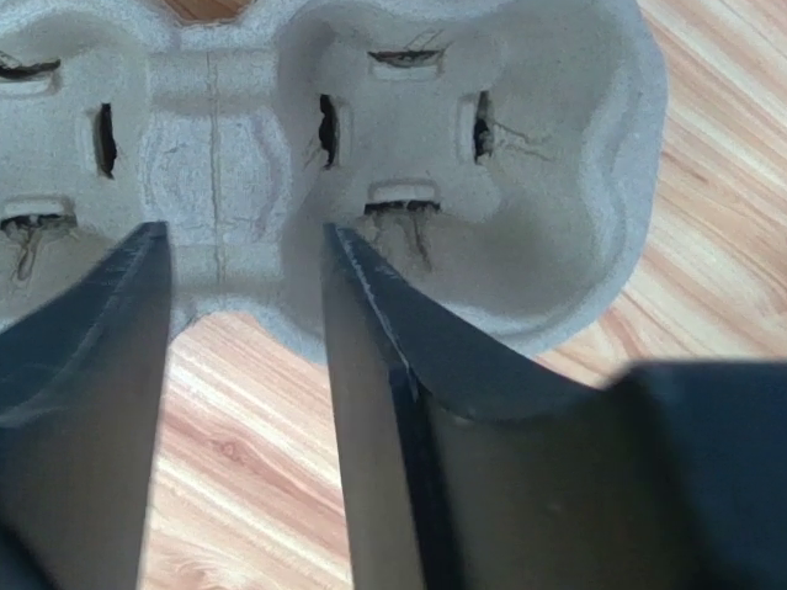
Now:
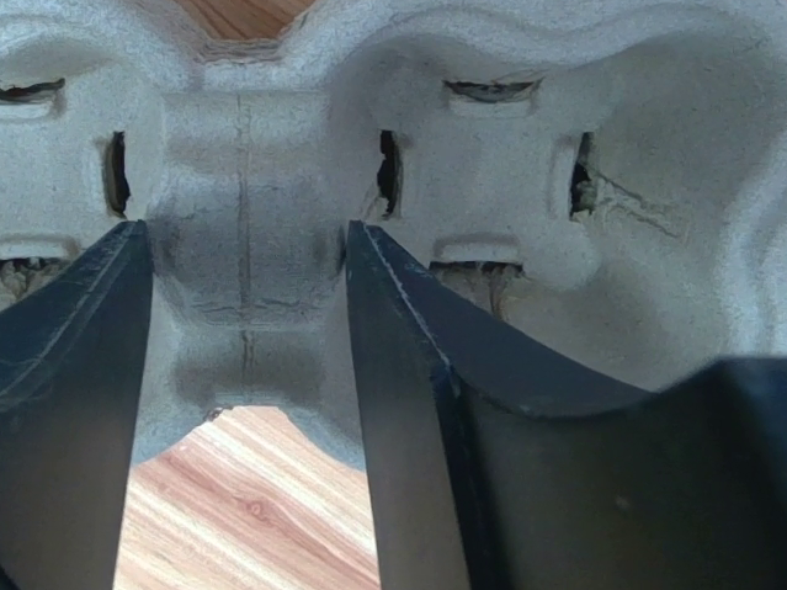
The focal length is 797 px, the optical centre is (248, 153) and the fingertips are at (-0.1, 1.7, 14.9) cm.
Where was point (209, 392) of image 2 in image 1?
[191, 301]
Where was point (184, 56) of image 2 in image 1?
[166, 22]
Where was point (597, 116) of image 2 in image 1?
[491, 76]
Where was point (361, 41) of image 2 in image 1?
[301, 6]
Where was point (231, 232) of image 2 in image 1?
[205, 162]
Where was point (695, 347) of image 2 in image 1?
[572, 249]
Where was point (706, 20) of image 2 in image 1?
out of view
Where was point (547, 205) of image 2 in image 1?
[456, 152]
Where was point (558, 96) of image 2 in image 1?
[459, 62]
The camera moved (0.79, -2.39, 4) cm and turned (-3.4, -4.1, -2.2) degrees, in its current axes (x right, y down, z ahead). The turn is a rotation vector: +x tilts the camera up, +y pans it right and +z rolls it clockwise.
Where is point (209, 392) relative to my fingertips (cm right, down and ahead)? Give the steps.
Same point in image 1: (191, 301)
Lens distortion: small
With the camera's turn undone = (191, 301) rotated by (3.4, 4.1, 2.2) degrees = (244, 251)
Parallax in y = 251 − 392 = -141 px
Pixels from centre = 251 − 153 = 98 px
Depth = (focal length × move down − pixels from centre × move ahead) / parallax = (797 × (-2.39) − 98 × 4) / (-141) = (-1904.83 − 392) / (-141) = -2296.83 / (-141) = 16.3 cm
Right of the camera = (x − centre x) × depth / focal length = (209 − 248) × 16.3 / 797 = -0.8 cm
Down from the camera = (y − centre y) × depth / focal length = (392 − 153) × 16.3 / 797 = 4.9 cm
Offset = (right, down, depth) − fingertips = (-0.8, 4.9, 16.3) − (-0.1, 1.7, 14.9) = (-0.7, 3.2, 1.4) cm
Between the fingers? no
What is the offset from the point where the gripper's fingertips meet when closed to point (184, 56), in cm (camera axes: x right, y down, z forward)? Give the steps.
Same point in image 1: (166, 22)
Lens distortion: small
With the camera's turn undone = (166, 22) rotated by (3.4, 4.1, 2.2) degrees = (229, -28)
Parallax in y = -28 − 56 = -84 px
Pixels from centre = -28 − 153 = -181 px
Depth = (focal length × move down − pixels from centre × move ahead) / parallax = (797 × (-2.39) − (-181) × 4) / (-84) = (-1904.83 − (-724)) / (-84) = -1180.83 / (-84) = 14.1 cm
Right of the camera = (x − centre x) × depth / focal length = (184 − 248) × 14.1 / 797 = -1.1 cm
Down from the camera = (y − centre y) × depth / focal length = (56 − 153) × 14.1 / 797 = -1.7 cm
Offset = (right, down, depth) − fingertips = (-1.1, -1.7, 14.1) − (-0.1, 1.7, 14.9) = (-1.0, -3.4, -0.8) cm
Between the fingers? no
